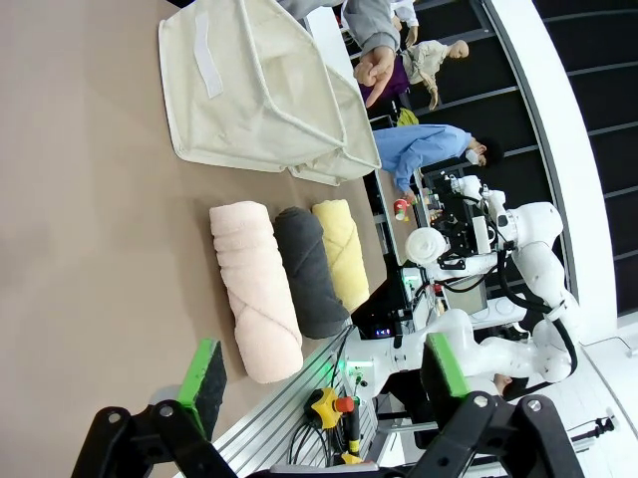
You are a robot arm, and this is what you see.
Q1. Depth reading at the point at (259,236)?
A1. About 41.5 centimetres.

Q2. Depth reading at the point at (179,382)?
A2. About 32.6 centimetres.

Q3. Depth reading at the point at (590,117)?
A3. About 311.5 centimetres.

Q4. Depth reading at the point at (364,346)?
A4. About 106.0 centimetres.

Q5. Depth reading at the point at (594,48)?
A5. About 288.3 centimetres.

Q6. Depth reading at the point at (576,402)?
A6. About 257.7 centimetres.

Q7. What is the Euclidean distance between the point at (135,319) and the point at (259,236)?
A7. About 17.2 centimetres.

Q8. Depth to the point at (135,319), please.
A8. About 30.2 centimetres.

